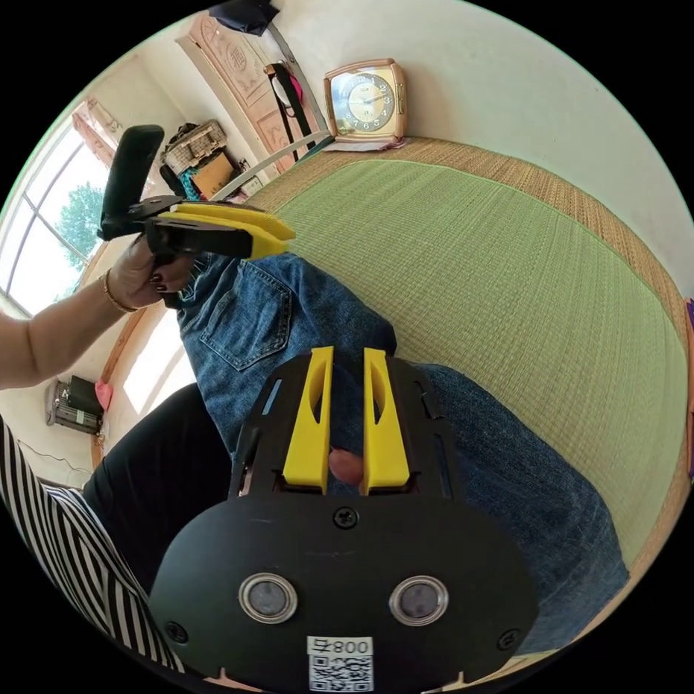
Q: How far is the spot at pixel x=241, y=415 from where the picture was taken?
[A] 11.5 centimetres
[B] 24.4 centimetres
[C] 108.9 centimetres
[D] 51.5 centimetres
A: B
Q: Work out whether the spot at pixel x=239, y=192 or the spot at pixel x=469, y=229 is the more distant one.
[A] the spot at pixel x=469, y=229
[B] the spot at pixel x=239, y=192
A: B
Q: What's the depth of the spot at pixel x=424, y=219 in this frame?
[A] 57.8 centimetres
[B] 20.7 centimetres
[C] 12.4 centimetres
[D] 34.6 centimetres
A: D
